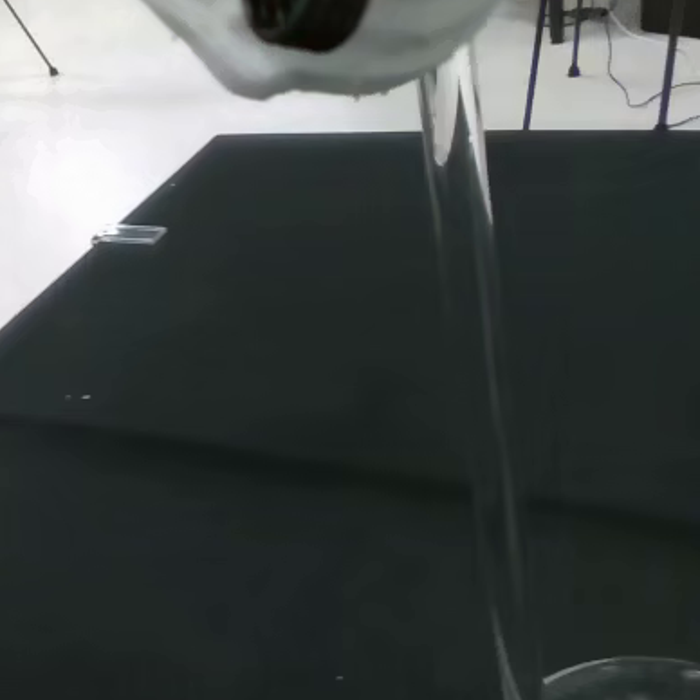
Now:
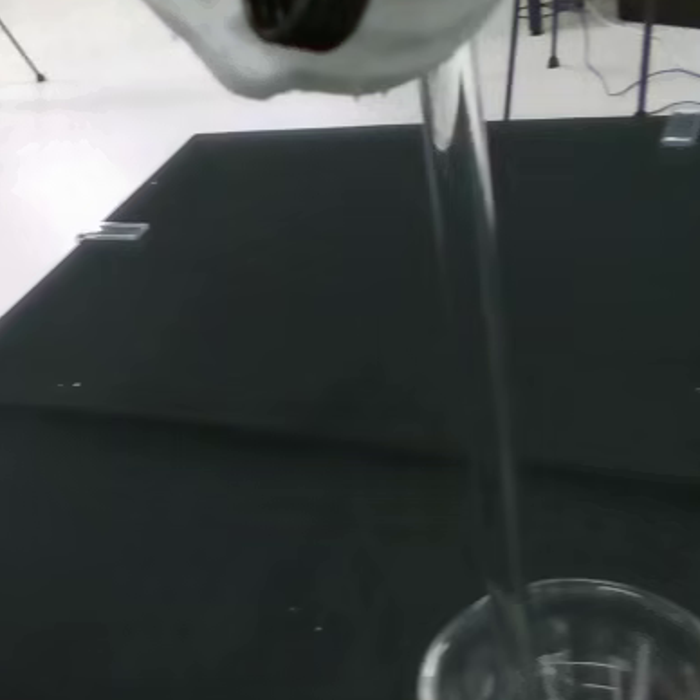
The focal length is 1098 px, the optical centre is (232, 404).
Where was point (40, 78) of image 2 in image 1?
[53, 72]
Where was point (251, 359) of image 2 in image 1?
[271, 377]
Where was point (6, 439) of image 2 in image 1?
[9, 453]
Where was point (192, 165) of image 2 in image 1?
[211, 167]
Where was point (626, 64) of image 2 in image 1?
[649, 75]
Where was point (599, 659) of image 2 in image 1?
out of view
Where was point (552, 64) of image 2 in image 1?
[573, 73]
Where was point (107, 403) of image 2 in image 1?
[117, 418]
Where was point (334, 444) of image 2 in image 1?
[359, 472]
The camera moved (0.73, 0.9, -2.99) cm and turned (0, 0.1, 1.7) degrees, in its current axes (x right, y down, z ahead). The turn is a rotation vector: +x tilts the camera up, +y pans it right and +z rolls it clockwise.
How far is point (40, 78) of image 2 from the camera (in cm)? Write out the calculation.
In image 1: (53, 72)
Lens distortion: small
Without the rotation = (53, 72) rotated by (0, -0.1, -1.7) degrees = (41, 77)
Disparity in x = 41 - 40 = 1 px, too small to triangulate
Depth: about 335.2 cm
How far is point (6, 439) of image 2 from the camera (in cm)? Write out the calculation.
In image 1: (9, 453)
Lens distortion: small
Without the rotation = (9, 453) rotated by (0, -0.1, -1.7) degrees = (9, 460)
Disparity in y = 460 - 439 = 21 px
Pixels from centre = 460 - 404 = 56 px
Depth = (focal length * move down - pixels from centre * move ahead) / disparity = (1098 * 0.9 - 56 * (-2.99)) / 21 = (988.2 - (-167.44)) / 21 = 1155.64 / 21 = 55.0 cm
